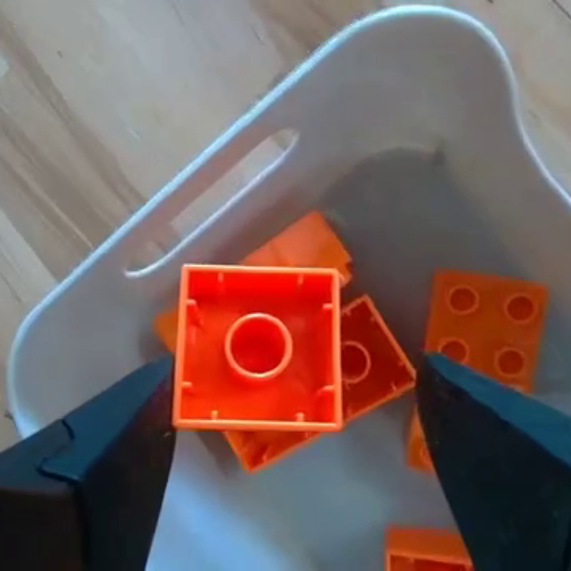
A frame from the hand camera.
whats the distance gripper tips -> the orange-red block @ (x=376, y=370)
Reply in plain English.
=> The orange-red block @ (x=376, y=370) lies roughly 62 mm from the fingertips.
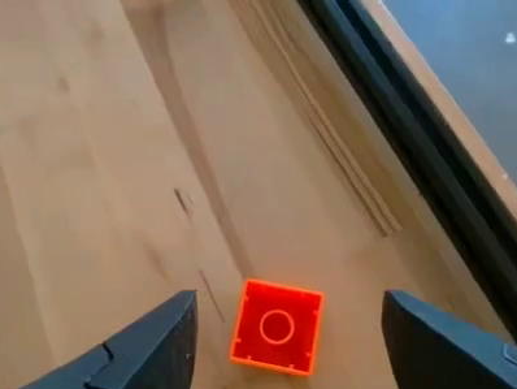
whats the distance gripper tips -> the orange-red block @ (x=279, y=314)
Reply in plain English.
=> The orange-red block @ (x=279, y=314) lies roughly 57 mm from the fingertips.
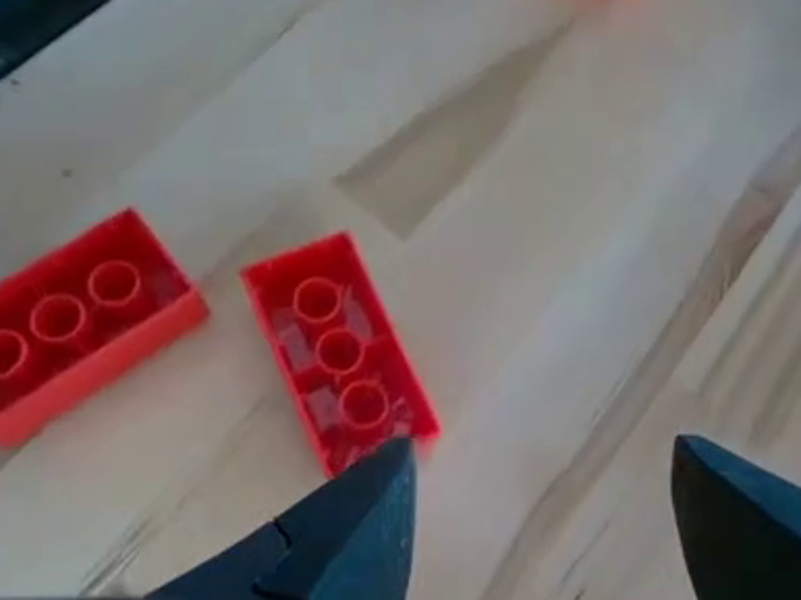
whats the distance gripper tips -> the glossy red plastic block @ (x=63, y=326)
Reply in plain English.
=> The glossy red plastic block @ (x=63, y=326) lies roughly 145 mm from the fingertips.
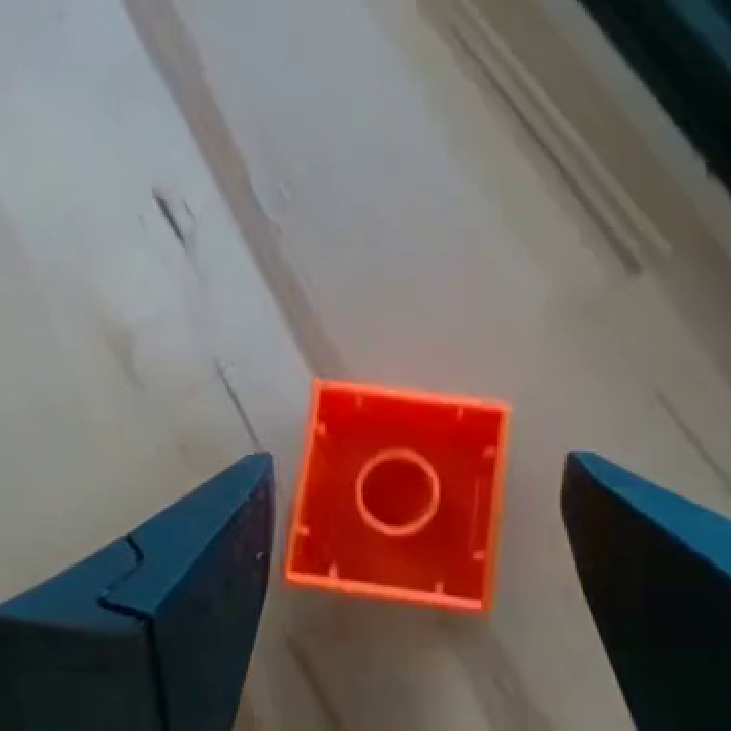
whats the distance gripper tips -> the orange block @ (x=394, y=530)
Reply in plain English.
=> The orange block @ (x=394, y=530) lies roughly 12 mm from the fingertips.
